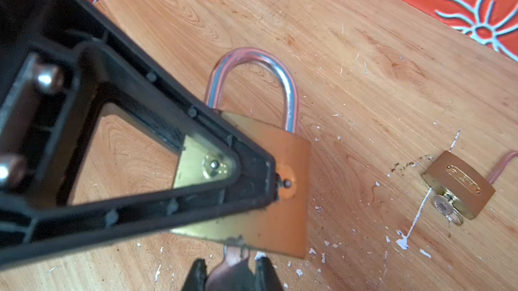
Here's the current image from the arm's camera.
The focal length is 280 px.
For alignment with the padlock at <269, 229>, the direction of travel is right.
